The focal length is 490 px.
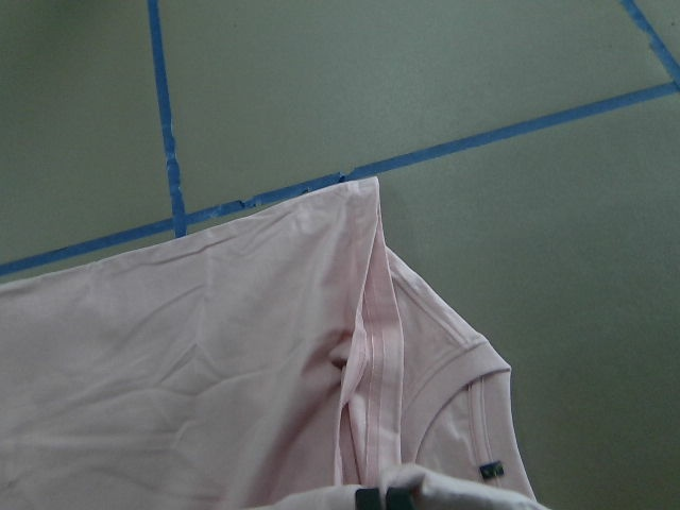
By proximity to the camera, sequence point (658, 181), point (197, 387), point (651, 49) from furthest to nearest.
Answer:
point (651, 49) → point (658, 181) → point (197, 387)

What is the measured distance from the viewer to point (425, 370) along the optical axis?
30.8 centimetres

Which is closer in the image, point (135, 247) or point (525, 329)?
point (525, 329)

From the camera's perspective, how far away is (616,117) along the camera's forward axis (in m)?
0.366

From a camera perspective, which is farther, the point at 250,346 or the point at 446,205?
the point at 446,205

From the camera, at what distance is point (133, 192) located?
386 millimetres

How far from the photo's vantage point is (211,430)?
0.307 m

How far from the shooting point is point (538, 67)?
39.2cm

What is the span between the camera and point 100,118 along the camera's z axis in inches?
16.58

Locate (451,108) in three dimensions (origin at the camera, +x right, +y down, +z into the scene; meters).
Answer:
(0.086, -0.113, 0.385)

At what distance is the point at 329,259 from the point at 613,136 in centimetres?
22.7

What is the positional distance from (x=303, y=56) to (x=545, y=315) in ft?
0.940

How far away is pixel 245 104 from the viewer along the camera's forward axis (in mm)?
409

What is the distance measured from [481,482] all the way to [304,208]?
213 millimetres

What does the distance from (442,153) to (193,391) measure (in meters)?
0.243

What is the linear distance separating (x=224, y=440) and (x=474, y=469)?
15.0 cm

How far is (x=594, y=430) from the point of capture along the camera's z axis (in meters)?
0.284

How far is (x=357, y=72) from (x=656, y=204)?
245 millimetres

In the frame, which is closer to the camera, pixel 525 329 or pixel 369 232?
pixel 525 329

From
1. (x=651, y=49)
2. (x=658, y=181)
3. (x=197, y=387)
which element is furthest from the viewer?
(x=651, y=49)

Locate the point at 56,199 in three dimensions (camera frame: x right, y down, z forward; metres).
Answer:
(-0.228, -0.043, 0.392)

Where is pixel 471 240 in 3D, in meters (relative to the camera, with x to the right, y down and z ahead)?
(0.090, -0.009, 0.339)

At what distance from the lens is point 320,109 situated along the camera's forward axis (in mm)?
398
